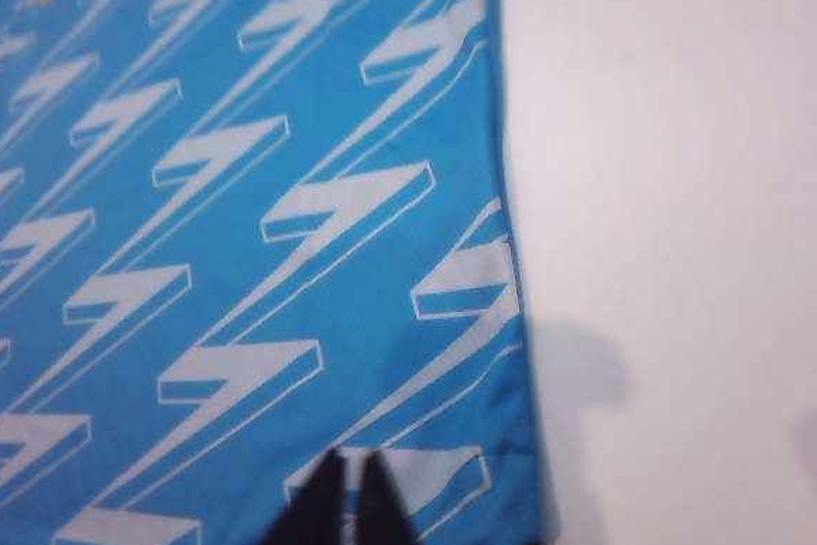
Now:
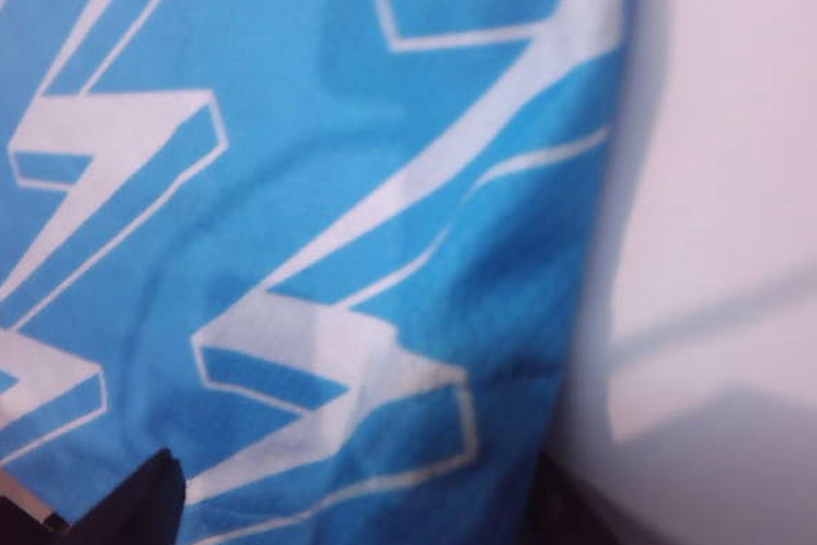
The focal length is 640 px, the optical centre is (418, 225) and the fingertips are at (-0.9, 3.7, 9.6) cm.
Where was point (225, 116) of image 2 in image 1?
[324, 352]
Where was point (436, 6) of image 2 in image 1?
[438, 302]
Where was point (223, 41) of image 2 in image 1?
[329, 316]
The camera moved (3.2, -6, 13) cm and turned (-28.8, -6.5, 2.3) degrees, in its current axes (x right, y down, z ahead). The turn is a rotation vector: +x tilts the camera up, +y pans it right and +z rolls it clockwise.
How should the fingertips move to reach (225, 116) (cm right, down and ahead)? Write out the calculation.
Match in image 1: (324, 352)
Lens distortion: small
Without the rotation = (324, 352) rotated by (28.8, 6.5, -2.3) degrees = (396, 25)
Disparity in x = 396 - 225 = 171 px
Pixels from centre = 396 - 418 = -22 px
Depth = (focal length * move right - pixels from centre * move ahead) / disparity = (640 * 3.2 - (-22) * 13) / 171 = (2048 - (-286)) / 171 = 2334 / 171 = 13.6 cm
Right of the camera = (x - centre x) * depth / focal length = (225 - 418) * 13.6 / 640 = -4.1 cm
Down from the camera = (y - centre y) * depth / focal length = (116 - 225) * 13.6 / 640 = -2.3 cm
From the fingertips = (right, down, depth) - fingertips = (-4.1, -2.3, 13.6) - (-0.9, 3.7, 9.6) = (-3.2, -6.0, 4.0) cm
Would the fingertips close on that exact spot? no
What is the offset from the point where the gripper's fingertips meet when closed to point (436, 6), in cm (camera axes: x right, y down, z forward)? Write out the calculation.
Match in image 1: (438, 302)
Lens distortion: small
Without the rotation = (438, 302) rotated by (28.8, 6.5, -2.3) degrees = (513, -37)
Disparity in x = 513 - 436 = 77 px
Pixels from centre = 513 - 418 = 95 px
Depth = (focal length * move right - pixels from centre * move ahead) / disparity = (640 * 3.2 - 95 * 13) / 77 = (2048 - 1235) / 77 = 813 / 77 = 10.6 cm
Right of the camera = (x - centre x) * depth / focal length = (436 - 418) * 10.6 / 640 = 0.3 cm
Down from the camera = (y - centre y) * depth / focal length = (6 - 225) * 10.6 / 640 = -3.6 cm
From the fingertips = (right, down, depth) - fingertips = (0.3, -3.6, 10.6) - (-0.9, 3.7, 9.6) = (1.2, -7.3, 1.0) cm
Would the fingertips close on that exact spot? no
